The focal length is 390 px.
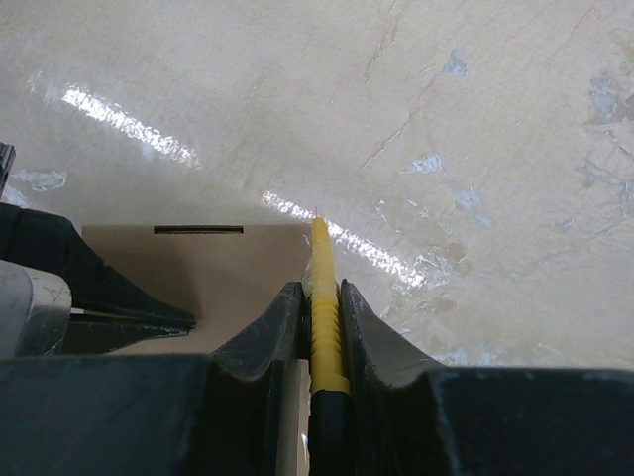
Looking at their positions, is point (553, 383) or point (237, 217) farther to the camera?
point (237, 217)

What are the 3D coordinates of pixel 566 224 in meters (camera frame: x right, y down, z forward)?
(0.170, -0.014, 0.272)

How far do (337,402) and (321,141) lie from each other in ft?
0.653

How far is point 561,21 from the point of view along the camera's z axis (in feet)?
0.884

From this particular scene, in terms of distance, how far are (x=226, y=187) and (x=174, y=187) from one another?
33 mm

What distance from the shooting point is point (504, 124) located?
268 mm

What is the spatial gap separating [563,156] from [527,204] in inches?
1.70

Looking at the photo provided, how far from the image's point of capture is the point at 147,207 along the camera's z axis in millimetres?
251

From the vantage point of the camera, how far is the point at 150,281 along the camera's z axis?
220mm

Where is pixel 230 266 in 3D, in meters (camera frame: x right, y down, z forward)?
(-0.054, 0.013, 0.223)

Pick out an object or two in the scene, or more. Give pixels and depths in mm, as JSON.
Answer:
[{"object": "yellow-handled utility knife", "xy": [319, 260], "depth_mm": 149}]

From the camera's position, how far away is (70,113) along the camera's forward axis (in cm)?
24.6

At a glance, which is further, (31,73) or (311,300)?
(31,73)

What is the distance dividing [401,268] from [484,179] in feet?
0.275

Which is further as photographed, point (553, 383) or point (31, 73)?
point (31, 73)

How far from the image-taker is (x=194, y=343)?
0.223 metres

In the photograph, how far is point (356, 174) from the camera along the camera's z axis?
260mm

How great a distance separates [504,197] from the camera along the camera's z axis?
0.268 m
